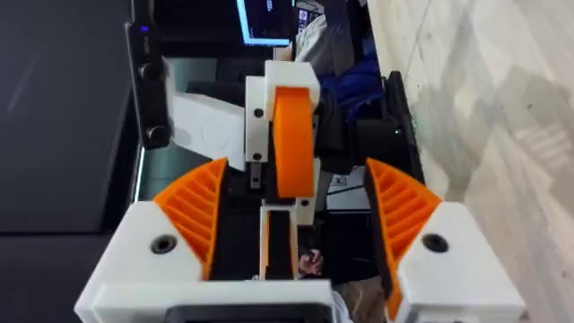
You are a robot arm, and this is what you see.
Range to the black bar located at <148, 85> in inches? 12.0
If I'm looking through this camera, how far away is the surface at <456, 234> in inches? 4.4
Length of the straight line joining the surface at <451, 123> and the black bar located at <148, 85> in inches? 11.5
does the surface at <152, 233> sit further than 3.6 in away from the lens Yes.
